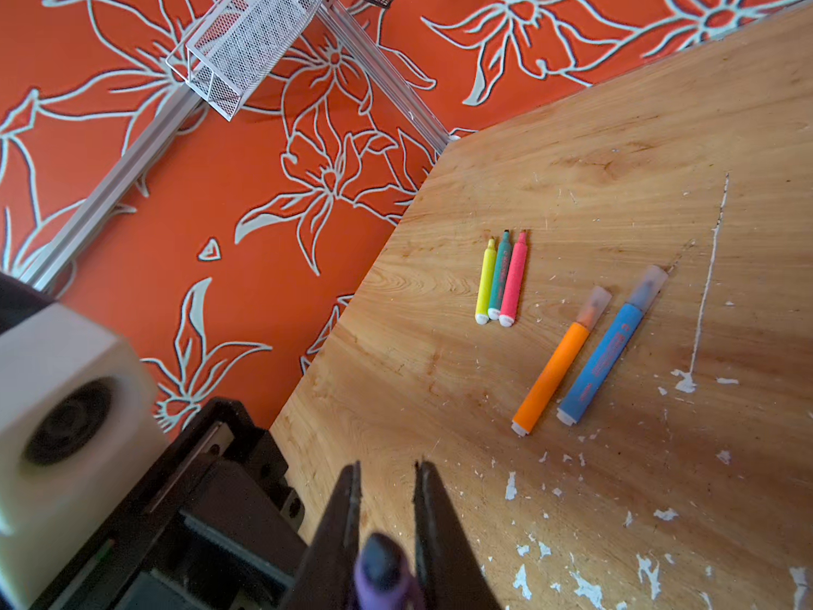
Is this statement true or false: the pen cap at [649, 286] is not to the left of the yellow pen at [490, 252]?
true

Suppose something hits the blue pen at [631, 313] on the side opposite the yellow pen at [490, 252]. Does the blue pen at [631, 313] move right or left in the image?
left

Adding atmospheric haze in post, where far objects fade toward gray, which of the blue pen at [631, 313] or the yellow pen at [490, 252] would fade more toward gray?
the yellow pen

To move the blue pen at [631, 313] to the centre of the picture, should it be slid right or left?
left

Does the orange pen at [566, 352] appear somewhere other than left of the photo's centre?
yes

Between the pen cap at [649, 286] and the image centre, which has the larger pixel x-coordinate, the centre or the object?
the object

